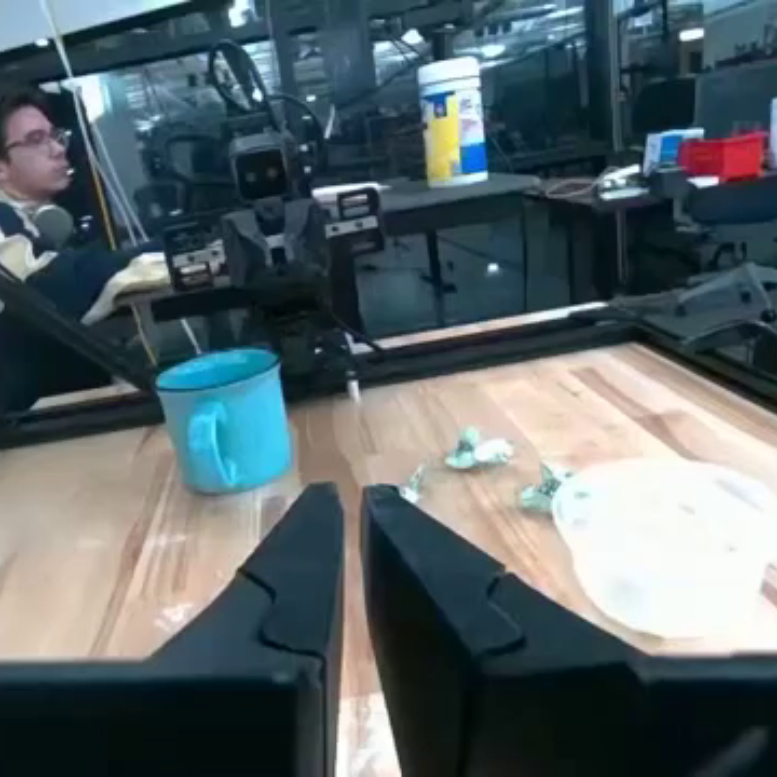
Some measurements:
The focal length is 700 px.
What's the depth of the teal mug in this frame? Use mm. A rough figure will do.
About 533mm.
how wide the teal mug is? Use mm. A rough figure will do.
About 94mm.
